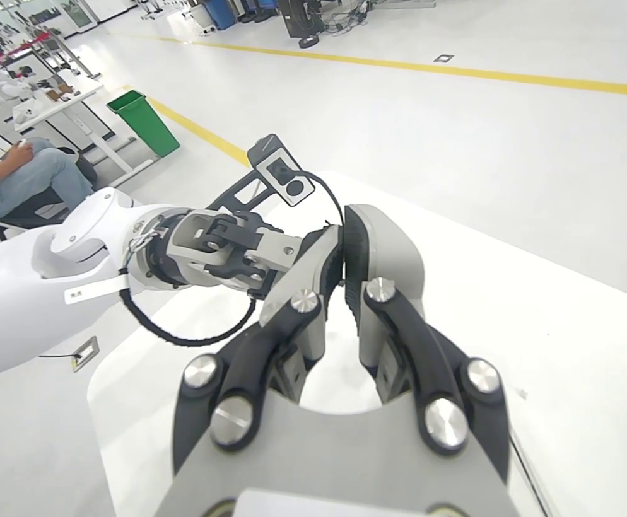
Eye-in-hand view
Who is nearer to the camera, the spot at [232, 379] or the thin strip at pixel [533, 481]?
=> I'd say the spot at [232, 379].
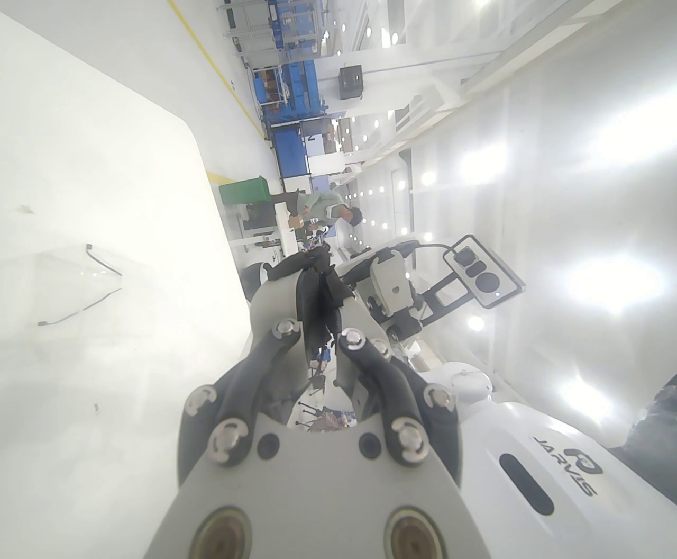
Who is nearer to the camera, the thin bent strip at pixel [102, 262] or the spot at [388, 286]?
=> I'd say the spot at [388, 286].
